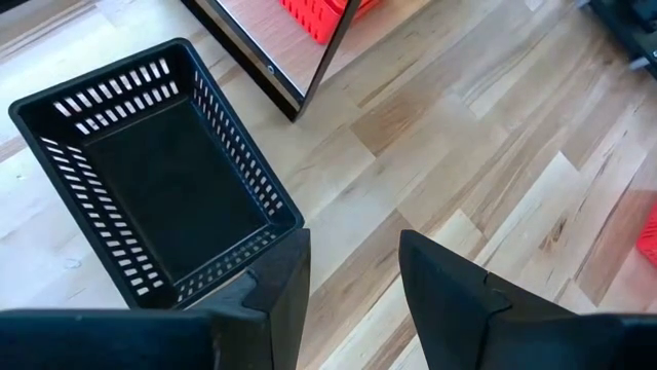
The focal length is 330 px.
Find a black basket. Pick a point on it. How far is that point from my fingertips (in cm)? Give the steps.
Where the fingertips would meet: pixel (361, 246), depth: about 11.0 cm
Black basket: pixel (181, 206), depth: about 25.3 cm
Ahead = object depth - fingertip depth = 25.3 - 11.0 = 14.3 cm
Right of the fingertips: about -12.4 cm
Down from the fingertips: about -0.5 cm
Total distance = sqrt(ahead^2 + right^2 + down^2) = sqrt(14.3^2 + (-12.4)^2 + (-0.5)^2) = 18.9 cm
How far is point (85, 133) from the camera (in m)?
0.24
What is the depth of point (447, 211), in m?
0.31
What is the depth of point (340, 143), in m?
0.30
